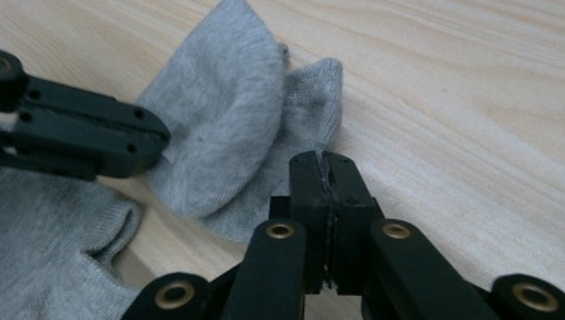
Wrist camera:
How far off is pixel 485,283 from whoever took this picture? About 0.095 m
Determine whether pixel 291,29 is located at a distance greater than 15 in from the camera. No
